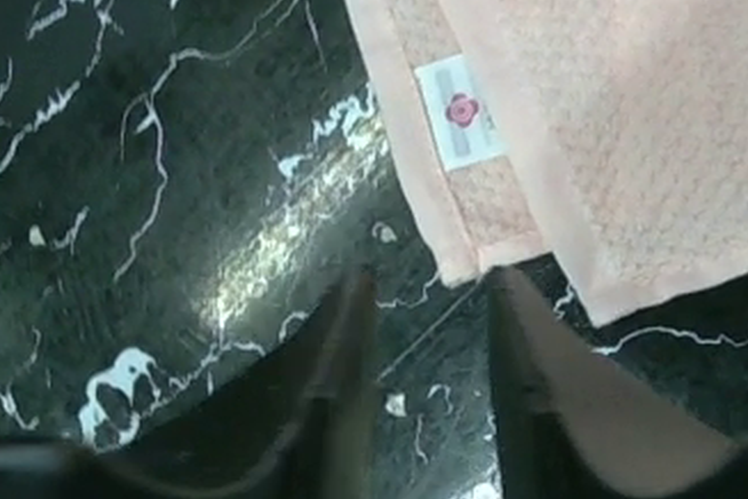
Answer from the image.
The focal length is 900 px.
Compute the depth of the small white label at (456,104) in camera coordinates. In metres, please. ~0.249 m.
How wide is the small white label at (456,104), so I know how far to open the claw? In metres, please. ~0.017 m.
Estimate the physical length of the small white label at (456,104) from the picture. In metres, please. ~0.031 m.
